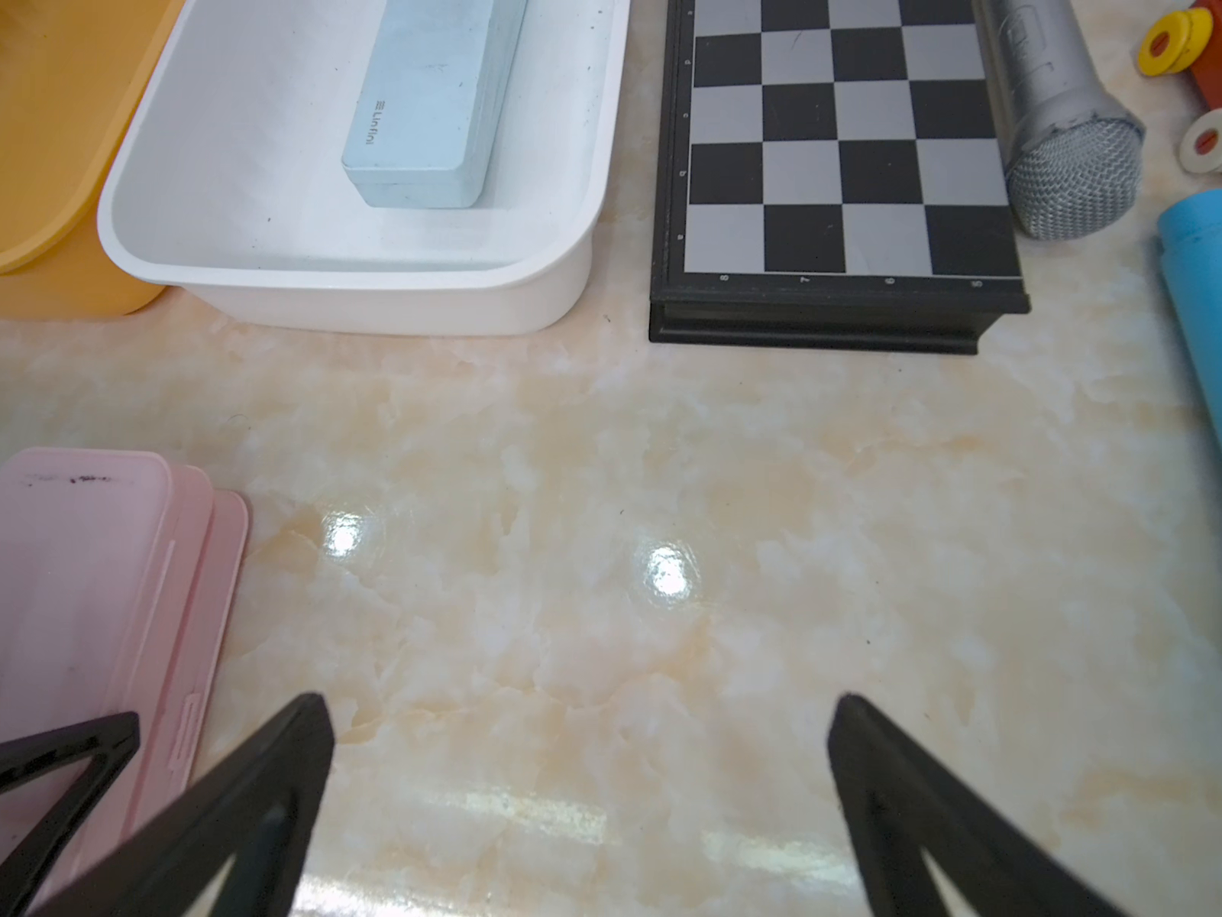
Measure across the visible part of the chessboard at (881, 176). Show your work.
Physical size ≈ 15.8 cm
Edge pixels: (660, 176), (1002, 176)
Size in the image = 1002 - 660 = 342 px
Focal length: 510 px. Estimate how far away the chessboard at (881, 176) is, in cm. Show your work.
Distance = focal length * physical size / size in the image = 510 * 15.8 / 342 = 23.6 cm
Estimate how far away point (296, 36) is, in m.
0.357
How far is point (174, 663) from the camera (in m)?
0.224
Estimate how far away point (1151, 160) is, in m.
0.272
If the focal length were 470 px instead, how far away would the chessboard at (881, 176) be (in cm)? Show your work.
Distance = focal length * physical size / size in the image = 470 * 15.8 / 342 = 21.7 cm
